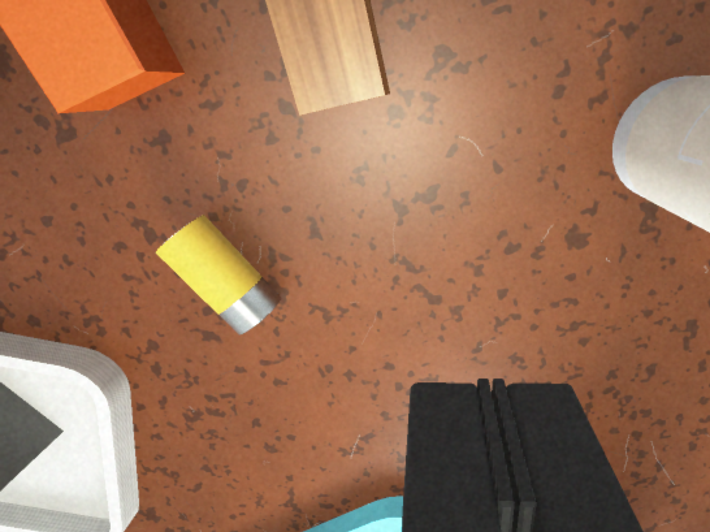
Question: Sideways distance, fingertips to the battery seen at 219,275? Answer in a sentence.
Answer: Lining my fingers up with the battery seen at 219,275 takes a sideways move of 99 mm to the left.

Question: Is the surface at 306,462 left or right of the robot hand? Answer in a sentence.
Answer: With respect to the fingers, the surface at 306,462 is located on the left.

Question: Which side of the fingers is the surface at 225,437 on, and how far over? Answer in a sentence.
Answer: The left-right offset of the surface at 225,437 with respect to the end effector is 127 mm to the left.

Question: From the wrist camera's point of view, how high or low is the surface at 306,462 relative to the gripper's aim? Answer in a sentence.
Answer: To bring the jaws onto the surface at 306,462 vertically in the wrist view, the gripper should travel 152 mm down.

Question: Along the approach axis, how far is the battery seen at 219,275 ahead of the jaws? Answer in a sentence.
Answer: The along-axis distance from the fingertips to the battery seen at 219,275 works out to 121 mm.

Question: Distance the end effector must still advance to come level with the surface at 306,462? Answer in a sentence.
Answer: The approach-axis offset between the TCP and the surface at 306,462 is 148 mm.

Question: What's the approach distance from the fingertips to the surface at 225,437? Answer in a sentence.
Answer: The gripper's remaining advance to be level with the surface at 225,437 is 148 mm.

